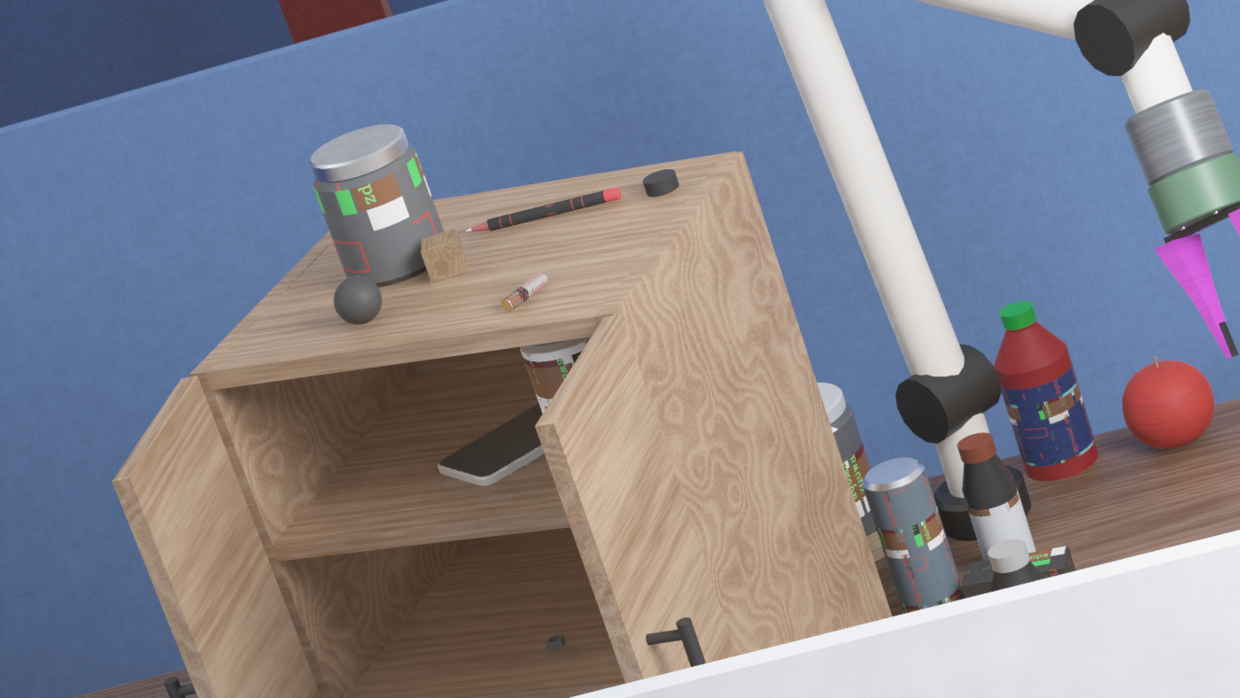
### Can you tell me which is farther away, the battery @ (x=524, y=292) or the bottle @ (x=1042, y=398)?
Out of the battery @ (x=524, y=292) and the bottle @ (x=1042, y=398), the one further from the camera is the bottle.

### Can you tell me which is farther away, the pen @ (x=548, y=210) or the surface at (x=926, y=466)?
Out of the pen @ (x=548, y=210) and the surface at (x=926, y=466), the one further from the camera is the surface at (x=926, y=466).

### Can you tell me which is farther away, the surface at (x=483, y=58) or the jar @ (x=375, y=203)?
Out of the surface at (x=483, y=58) and the jar @ (x=375, y=203), the one further from the camera is the surface at (x=483, y=58).

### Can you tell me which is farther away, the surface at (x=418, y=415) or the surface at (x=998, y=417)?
Out of the surface at (x=418, y=415) and the surface at (x=998, y=417), the one further from the camera is the surface at (x=998, y=417).

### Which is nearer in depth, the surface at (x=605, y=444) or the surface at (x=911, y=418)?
Of the surface at (x=605, y=444) and the surface at (x=911, y=418), nearest the camera position is the surface at (x=605, y=444).

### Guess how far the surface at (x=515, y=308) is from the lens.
The z-distance from the camera to the surface at (x=515, y=308) is 9.3ft.

